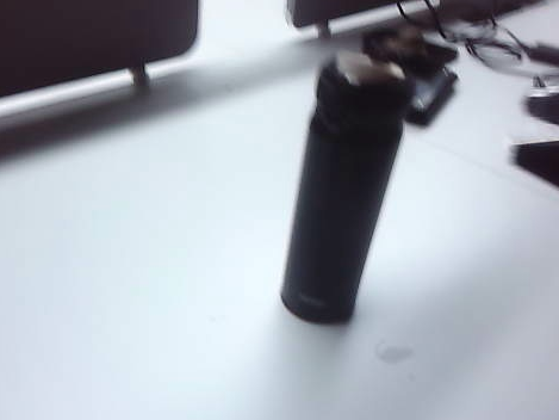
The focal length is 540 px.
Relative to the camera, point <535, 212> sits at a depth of 61 cm.
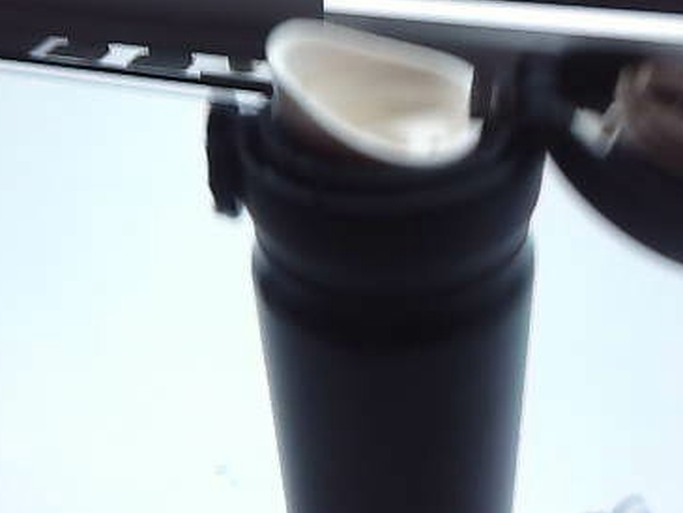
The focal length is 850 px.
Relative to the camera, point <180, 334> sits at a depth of 42 cm.
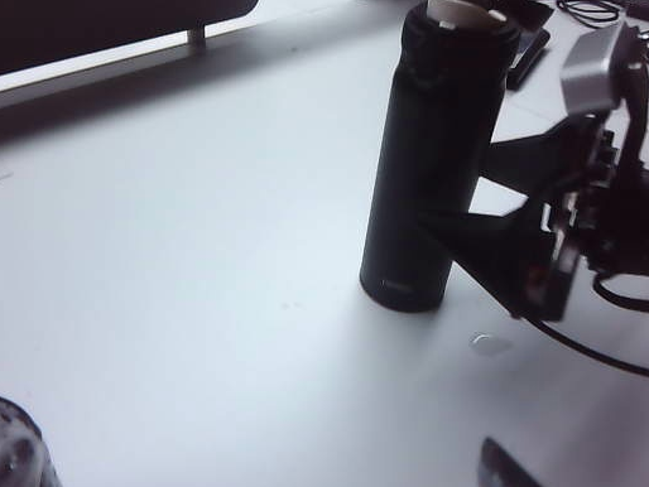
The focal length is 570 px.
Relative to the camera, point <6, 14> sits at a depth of 55 cm.
